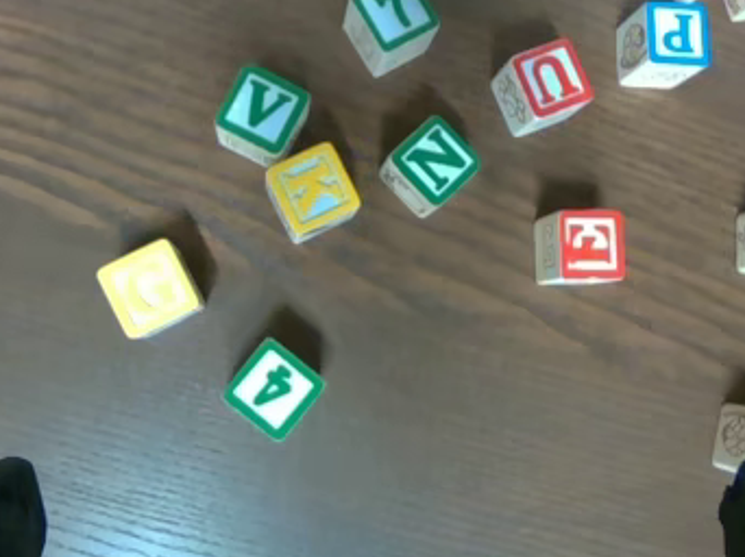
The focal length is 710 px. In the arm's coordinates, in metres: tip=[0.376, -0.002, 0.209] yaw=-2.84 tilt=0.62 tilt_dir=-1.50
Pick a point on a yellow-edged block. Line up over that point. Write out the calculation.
Yellow-edged block: at (147, 283)
Spot straight below the gripper: (295, 403)
Error right in the image ≈ -0.058 m
Error up in the image ≈ 0.045 m
Image right, in the arm's axes = (cos(yaw), sin(yaw)) = (cos(-2.84), sin(-2.84)) = (-0.955, -0.297)
Image up, in the arm's axes = (-sin(yaw), cos(yaw)) = (0.297, -0.955)
Move = error right × image right + error up × image up = -0.058 × (-0.955, -0.297) + 0.045 × (0.297, -0.955) = (0.069, -0.026) m
Target = tip + move = (0.376, -0.002) + (0.069, -0.026) = (0.445, -0.028) m
Length of the move = √(0.069² + (-0.026)²) = 0.074 m
Lined up already (within 0.02 m)? 0.074 ≥ 0.02, so no
